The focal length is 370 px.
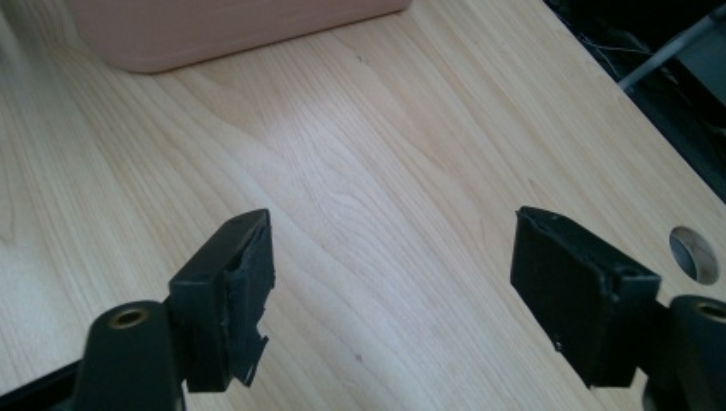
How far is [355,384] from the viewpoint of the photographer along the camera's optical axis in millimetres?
189

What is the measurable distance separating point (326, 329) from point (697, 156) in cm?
197.4

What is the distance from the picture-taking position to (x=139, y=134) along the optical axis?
208mm

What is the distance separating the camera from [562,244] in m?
0.078

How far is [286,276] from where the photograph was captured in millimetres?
201

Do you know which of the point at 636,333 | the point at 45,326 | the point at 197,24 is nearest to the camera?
the point at 636,333

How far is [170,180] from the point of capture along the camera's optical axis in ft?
0.665

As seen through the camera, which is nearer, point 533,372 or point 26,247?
point 26,247

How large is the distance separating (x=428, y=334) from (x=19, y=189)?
8.77 inches

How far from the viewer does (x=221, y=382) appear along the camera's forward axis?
0.069m

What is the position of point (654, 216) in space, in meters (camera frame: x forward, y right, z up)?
(0.309, 0.245, -0.010)

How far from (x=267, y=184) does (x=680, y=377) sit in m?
0.197

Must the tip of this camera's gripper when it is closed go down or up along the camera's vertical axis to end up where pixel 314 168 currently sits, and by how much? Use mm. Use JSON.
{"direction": "up", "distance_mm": 29}

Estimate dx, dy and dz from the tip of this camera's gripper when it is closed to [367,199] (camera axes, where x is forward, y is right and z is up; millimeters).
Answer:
(122, -6, 10)

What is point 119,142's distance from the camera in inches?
7.99

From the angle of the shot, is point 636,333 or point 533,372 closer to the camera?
point 636,333

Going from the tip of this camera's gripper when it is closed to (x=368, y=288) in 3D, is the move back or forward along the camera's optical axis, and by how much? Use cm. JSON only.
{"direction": "forward", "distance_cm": 10.0}

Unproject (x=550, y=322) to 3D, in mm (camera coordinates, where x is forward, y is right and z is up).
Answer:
(83, 42, -26)

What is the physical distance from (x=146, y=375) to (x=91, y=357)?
0.036ft

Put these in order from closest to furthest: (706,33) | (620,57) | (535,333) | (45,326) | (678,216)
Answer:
(45,326)
(535,333)
(678,216)
(706,33)
(620,57)

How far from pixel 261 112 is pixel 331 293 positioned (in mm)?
122

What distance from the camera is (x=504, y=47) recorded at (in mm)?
341

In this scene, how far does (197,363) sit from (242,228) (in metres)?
0.030

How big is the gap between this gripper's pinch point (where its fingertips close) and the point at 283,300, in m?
0.106

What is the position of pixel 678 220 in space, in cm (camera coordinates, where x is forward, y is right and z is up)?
(31.7, 27.1, -1.3)

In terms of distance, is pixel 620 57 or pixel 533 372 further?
pixel 620 57

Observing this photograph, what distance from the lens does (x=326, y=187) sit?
0.230m
